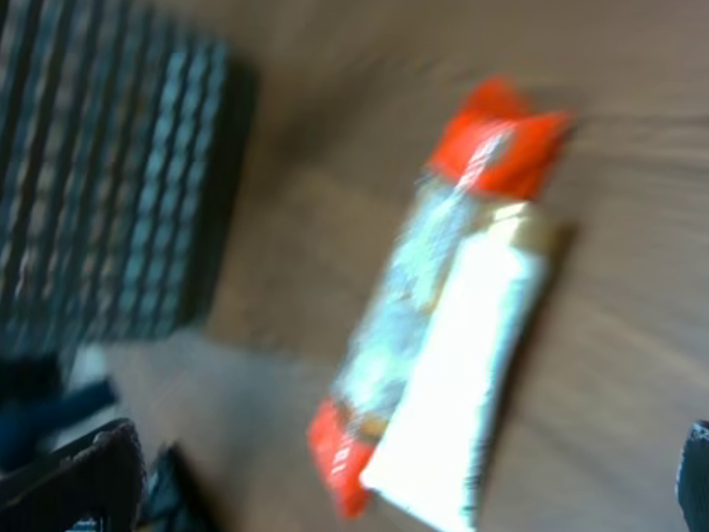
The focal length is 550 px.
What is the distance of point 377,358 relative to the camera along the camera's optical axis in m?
0.37

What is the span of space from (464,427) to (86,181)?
42.1 centimetres

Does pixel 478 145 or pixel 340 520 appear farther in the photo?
pixel 340 520

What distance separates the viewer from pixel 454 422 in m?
0.33

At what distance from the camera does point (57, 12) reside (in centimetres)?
49.7

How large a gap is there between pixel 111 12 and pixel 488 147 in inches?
15.76

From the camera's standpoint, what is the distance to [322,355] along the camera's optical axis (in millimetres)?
481

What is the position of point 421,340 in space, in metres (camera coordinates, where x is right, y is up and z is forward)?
(0.044, -0.048, 0.355)

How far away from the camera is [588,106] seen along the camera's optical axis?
31.9cm

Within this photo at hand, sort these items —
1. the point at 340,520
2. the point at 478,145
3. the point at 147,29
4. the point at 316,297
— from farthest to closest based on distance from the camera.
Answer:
the point at 147,29
the point at 316,297
the point at 340,520
the point at 478,145

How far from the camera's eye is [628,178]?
0.972 ft

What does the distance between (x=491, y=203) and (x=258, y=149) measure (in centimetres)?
36.8

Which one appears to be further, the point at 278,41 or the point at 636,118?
the point at 278,41

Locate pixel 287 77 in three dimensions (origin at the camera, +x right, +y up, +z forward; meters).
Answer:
(-0.070, 0.201, 0.592)

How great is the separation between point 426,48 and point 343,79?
106 mm

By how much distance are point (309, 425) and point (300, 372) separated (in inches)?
1.83

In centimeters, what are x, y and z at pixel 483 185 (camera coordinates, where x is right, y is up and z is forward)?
(7.8, 4.8, 32.4)

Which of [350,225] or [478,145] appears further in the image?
[350,225]

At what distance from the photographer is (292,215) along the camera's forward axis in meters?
0.55

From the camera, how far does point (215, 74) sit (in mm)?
603

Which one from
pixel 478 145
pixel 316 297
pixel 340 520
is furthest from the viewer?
pixel 316 297

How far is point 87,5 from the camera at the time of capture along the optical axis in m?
0.51

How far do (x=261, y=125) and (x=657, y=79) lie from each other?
1.409 feet
